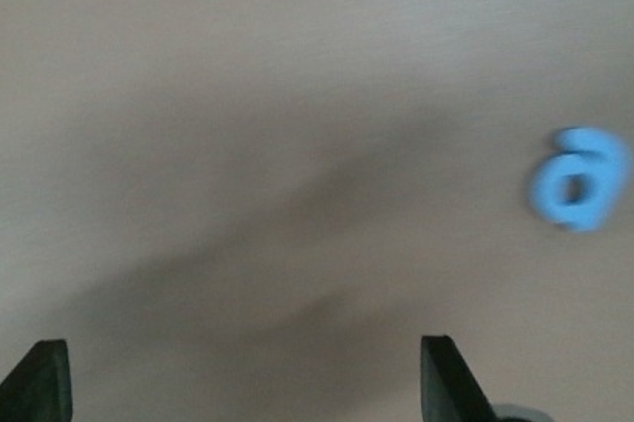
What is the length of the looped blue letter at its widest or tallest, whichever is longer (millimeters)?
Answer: 36
